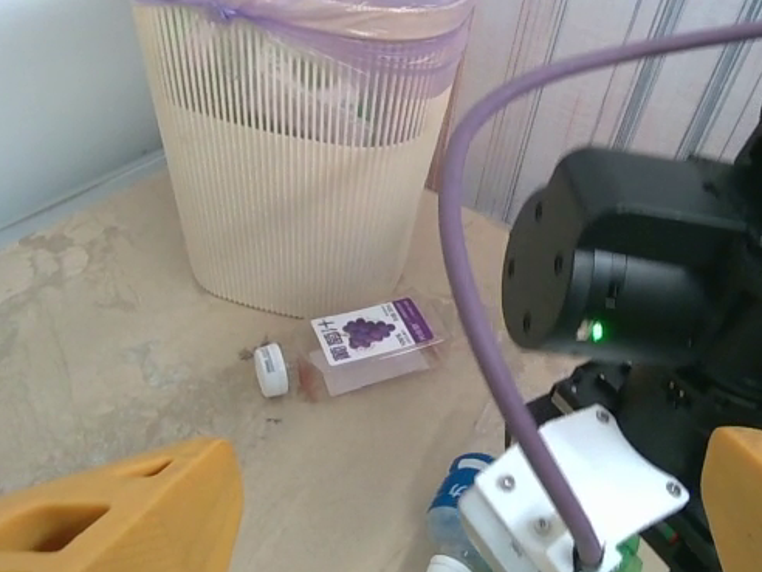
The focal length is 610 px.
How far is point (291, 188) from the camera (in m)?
0.467
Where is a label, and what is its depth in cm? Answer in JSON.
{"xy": [386, 327], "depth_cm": 51.5}
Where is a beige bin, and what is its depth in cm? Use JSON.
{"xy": [301, 98], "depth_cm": 41.4}
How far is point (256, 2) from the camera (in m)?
0.367
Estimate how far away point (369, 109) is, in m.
0.426
